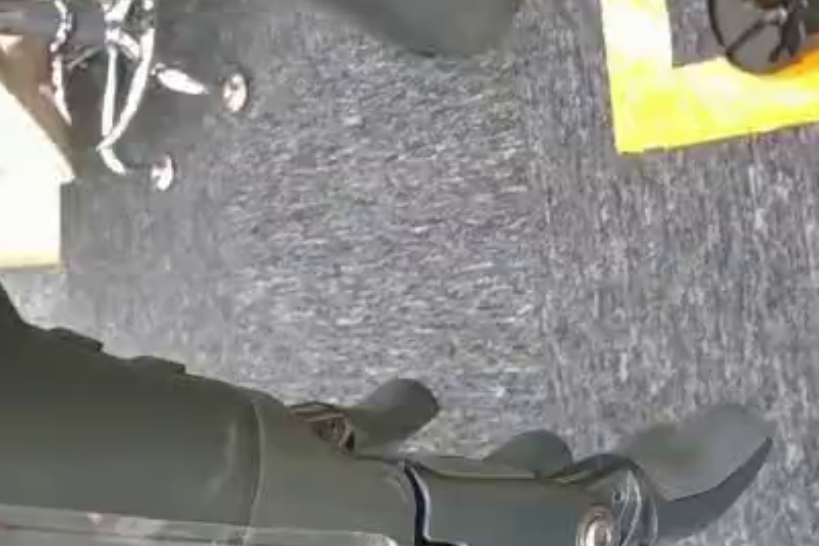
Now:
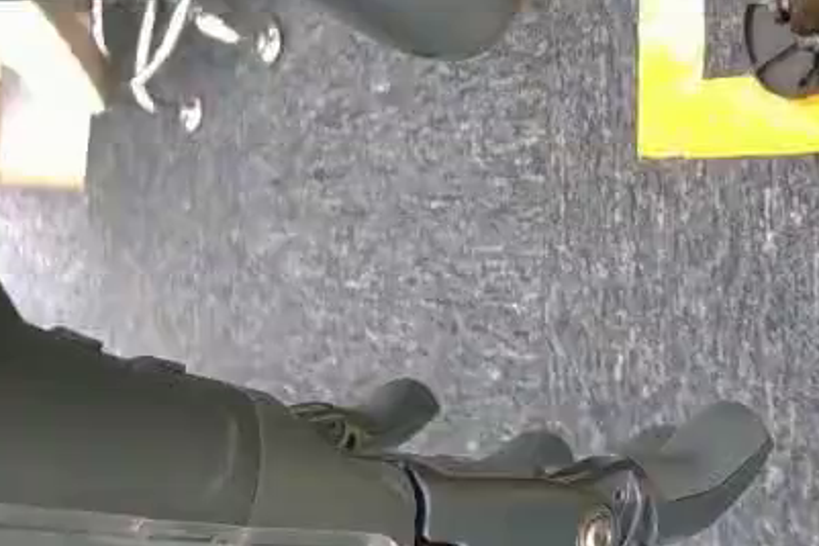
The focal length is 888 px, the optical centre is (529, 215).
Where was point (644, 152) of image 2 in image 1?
[623, 148]
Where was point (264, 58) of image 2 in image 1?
[231, 107]
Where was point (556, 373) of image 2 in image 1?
[561, 381]
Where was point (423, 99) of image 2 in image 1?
[396, 126]
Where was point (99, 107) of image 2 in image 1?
[68, 176]
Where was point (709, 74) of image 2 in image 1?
[679, 62]
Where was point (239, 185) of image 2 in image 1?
[219, 237]
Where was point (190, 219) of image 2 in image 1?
[173, 279]
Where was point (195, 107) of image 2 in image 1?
[165, 165]
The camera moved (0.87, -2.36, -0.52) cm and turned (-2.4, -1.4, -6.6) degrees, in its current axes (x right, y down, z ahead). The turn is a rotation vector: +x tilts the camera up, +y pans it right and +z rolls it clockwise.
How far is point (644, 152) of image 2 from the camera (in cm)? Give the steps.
Same point in image 1: (623, 148)
Lens distortion: small
With the camera's turn undone = (623, 148) rotated by (2.4, 1.4, 6.6) degrees = (655, 123)
Shift in y = 123 − 152 = -29 px
Pixels from centre = 123 − 215 = -92 px
Depth = (focal length × move down − pixels from centre × move ahead) ÷ shift = (888 × (-2.36) − (-92) × (-0.52)) ÷ (-29) = (-2095.68 − 47.84) ÷ (-29) = -2143.52 ÷ (-29) = 73.9 cm
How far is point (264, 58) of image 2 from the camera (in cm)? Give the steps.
Same point in image 1: (231, 107)
Lens distortion: small
With the camera's turn undone = (231, 107) rotated by (2.4, 1.4, 6.6) degrees = (269, 38)
Shift in y = 38 − 58 = -20 px
Pixels from centre = 38 − 215 = -177 px
Depth = (focal length × move down − pixels from centre × move ahead) ÷ shift = (888 × (-2.36) − (-177) × (-0.52)) ÷ (-20) = (-2095.68 − 92.04) ÷ (-20) = -2187.72 ÷ (-20) = 109.4 cm
